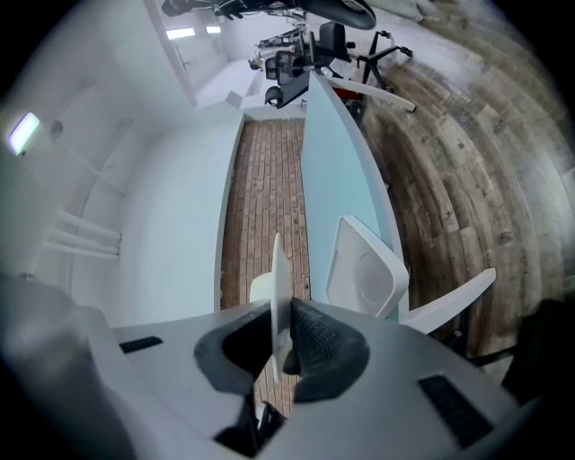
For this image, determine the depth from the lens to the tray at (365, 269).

~22.8 cm

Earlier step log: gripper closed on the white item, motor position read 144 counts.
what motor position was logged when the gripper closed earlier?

144 counts

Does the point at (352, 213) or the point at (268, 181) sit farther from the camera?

the point at (268, 181)

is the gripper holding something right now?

Yes, it is

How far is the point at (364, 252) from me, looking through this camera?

~23.1 cm

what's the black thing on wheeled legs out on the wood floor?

An office chair

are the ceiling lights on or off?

On

